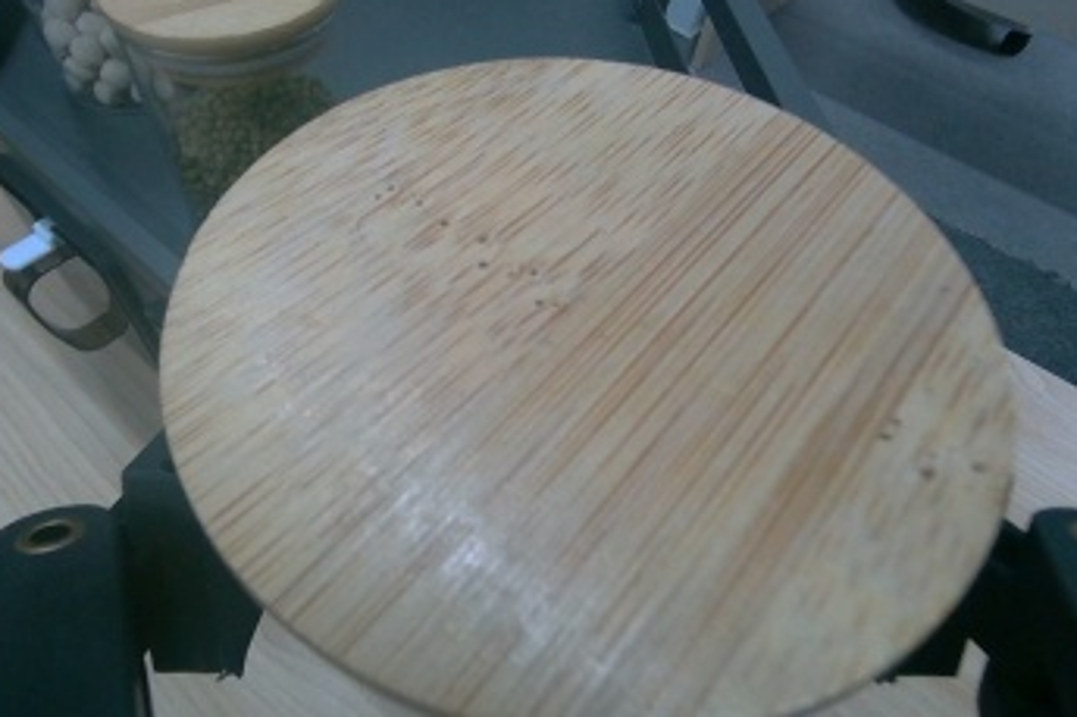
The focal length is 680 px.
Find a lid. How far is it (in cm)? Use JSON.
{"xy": [583, 380], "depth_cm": 6.8}
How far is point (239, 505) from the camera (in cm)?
6.2
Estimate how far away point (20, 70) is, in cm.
29.0
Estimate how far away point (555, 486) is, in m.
0.062
